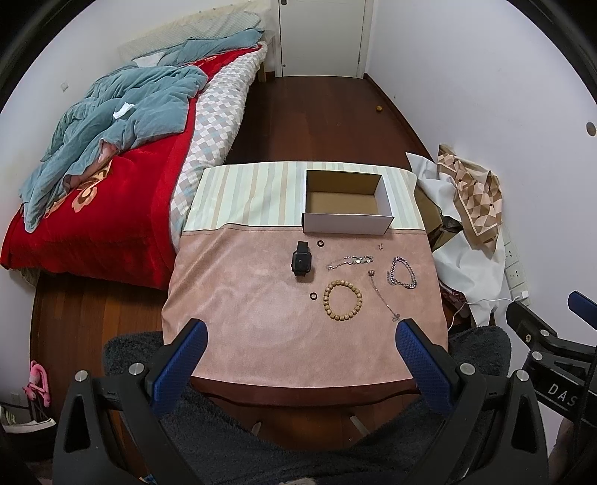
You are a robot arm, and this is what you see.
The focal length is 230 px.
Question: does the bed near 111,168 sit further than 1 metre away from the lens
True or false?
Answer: false

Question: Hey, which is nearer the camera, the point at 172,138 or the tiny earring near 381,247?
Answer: The tiny earring near 381,247 is in front.

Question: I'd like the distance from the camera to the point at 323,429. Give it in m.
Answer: I'd estimate 0.65 metres.

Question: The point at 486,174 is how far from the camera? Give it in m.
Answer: Around 0.70 metres.

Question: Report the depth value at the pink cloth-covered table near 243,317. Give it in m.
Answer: I'd estimate 0.40 metres.

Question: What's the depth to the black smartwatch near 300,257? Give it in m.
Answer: Approximately 0.41 metres.

